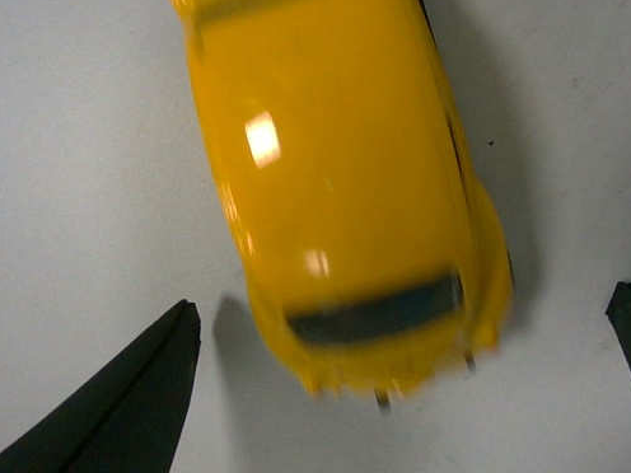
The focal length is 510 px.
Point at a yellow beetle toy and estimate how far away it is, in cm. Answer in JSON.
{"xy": [317, 125], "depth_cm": 7.2}
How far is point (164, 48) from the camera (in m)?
0.102
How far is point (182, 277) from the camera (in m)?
0.106
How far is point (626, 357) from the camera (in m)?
0.097
